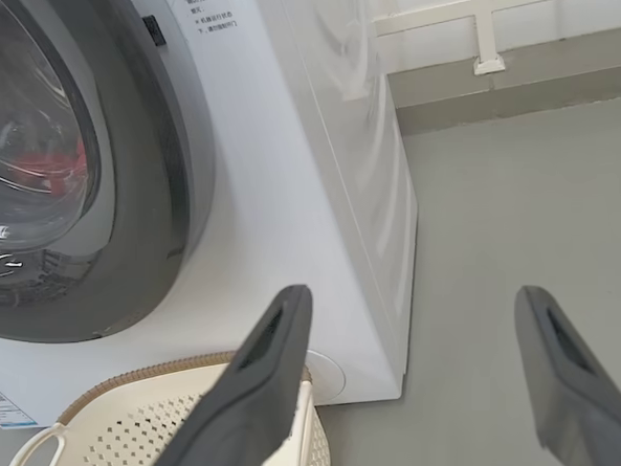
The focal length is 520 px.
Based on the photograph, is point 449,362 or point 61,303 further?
point 449,362

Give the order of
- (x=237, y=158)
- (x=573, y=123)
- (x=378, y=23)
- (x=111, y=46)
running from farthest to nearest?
1. (x=378, y=23)
2. (x=573, y=123)
3. (x=237, y=158)
4. (x=111, y=46)

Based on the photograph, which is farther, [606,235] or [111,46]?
[606,235]

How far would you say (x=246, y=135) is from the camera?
1.355ft

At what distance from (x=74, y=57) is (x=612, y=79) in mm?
993

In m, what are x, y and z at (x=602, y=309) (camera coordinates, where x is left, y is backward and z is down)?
(-0.363, -0.595, 0.097)

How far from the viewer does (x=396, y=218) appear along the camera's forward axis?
688mm

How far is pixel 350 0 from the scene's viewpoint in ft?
1.928

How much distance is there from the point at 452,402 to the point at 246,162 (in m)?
0.361

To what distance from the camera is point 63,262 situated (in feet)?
1.684

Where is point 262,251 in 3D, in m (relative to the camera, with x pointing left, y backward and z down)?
(0.042, -0.485, 0.017)

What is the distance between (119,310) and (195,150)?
0.175m

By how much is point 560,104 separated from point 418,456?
0.805m

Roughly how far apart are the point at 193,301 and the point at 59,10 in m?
0.294

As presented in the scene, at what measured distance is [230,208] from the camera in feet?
1.512

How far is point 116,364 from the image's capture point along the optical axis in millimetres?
639

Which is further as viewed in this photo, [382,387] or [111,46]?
[382,387]

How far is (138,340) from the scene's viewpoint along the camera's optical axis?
60.2 centimetres

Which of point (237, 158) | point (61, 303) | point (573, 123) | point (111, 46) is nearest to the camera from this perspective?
point (111, 46)

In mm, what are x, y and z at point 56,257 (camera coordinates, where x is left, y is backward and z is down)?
(233, -519, 22)

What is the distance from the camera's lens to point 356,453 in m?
0.574

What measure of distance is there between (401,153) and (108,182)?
466 millimetres

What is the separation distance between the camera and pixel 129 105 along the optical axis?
1.191 feet
